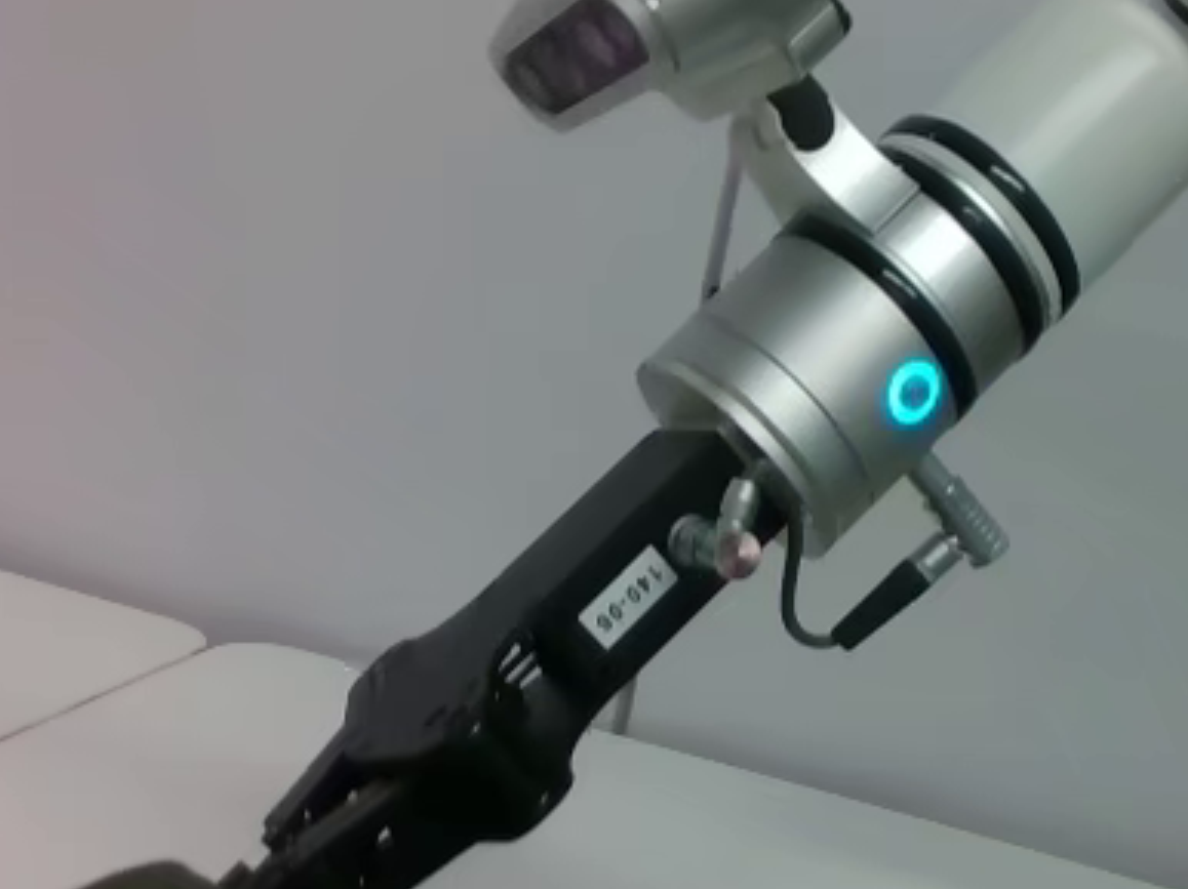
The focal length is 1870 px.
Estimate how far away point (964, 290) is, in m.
0.43
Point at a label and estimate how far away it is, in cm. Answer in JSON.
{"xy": [641, 586], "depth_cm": 41.7}
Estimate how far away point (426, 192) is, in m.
0.80
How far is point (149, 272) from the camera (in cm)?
82.5
